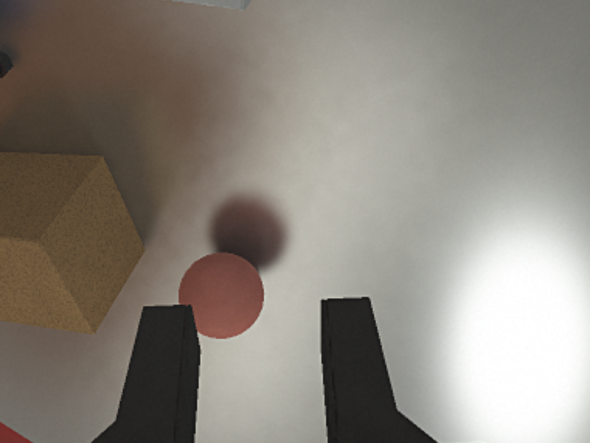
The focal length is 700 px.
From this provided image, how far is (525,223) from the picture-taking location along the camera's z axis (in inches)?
10.66

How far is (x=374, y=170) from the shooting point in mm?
274

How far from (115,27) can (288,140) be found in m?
0.078

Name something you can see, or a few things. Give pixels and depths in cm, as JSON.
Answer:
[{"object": "ball", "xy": [222, 294], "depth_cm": 30.8}]

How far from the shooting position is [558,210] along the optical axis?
0.860 ft

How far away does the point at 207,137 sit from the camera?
0.946ft

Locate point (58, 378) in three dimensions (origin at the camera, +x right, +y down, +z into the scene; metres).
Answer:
(-0.166, 0.109, 0.489)

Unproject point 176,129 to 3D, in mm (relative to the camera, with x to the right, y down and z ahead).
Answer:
(-49, -38, 290)

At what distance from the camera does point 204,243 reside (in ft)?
1.105

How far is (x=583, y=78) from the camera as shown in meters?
0.223

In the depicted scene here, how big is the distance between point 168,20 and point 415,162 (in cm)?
10.5

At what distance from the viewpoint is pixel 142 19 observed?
0.842 feet

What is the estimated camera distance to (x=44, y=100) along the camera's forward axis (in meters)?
0.301
